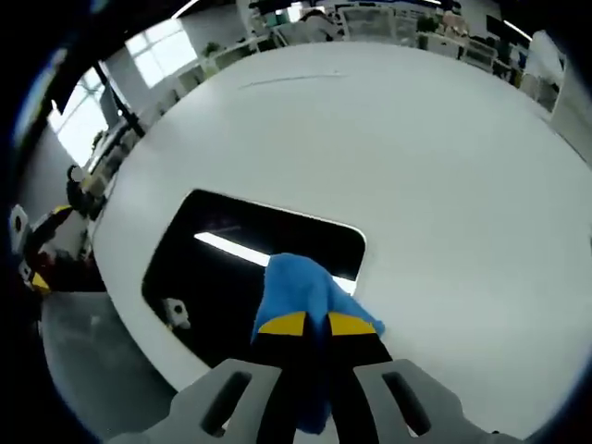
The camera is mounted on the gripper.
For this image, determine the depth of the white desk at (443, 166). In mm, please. 175
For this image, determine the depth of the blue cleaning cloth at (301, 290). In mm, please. 121
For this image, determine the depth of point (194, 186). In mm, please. 242
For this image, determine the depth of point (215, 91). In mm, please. 496
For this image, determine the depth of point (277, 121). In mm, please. 273
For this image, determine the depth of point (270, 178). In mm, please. 212
